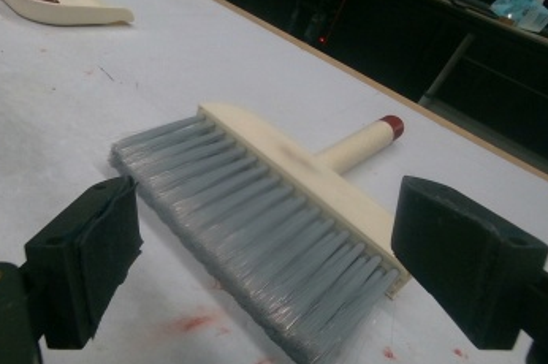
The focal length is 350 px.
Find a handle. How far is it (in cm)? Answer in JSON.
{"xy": [368, 141], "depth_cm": 26.4}
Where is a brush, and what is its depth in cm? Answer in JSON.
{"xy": [284, 231], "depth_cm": 17.1}
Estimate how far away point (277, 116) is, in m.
0.295
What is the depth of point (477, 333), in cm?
7.1
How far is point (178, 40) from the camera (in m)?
0.363
